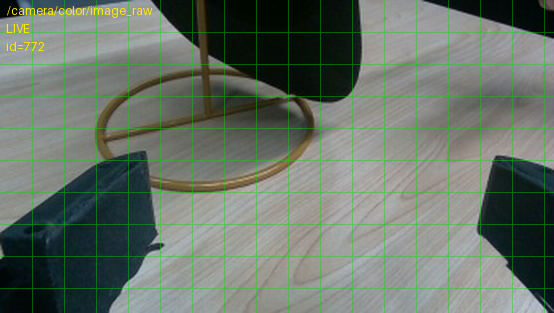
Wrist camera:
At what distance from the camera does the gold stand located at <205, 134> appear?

The picture puts the gold stand located at <205, 134> at a depth of 25 centimetres.

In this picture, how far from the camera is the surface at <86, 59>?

The estimated depth of the surface at <86, 59> from the camera is 34 centimetres.

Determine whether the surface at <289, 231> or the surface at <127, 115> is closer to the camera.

Of the surface at <289, 231> and the surface at <127, 115>, the camera is closer to the surface at <289, 231>.

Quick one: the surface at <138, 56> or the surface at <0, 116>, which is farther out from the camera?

Comparing the surface at <138, 56> and the surface at <0, 116>, the more distant object is the surface at <138, 56>.

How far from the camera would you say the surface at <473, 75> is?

The scene depth at the surface at <473, 75> is 35 centimetres.

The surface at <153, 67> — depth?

The surface at <153, 67> appears at a camera distance of 34 centimetres.

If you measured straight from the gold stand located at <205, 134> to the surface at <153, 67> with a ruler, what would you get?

As the crow flies, the gold stand located at <205, 134> to the surface at <153, 67> is 13 centimetres.

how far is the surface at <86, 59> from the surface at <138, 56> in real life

Straight-line distance, the surface at <138, 56> to the surface at <86, 59>: 5 centimetres.

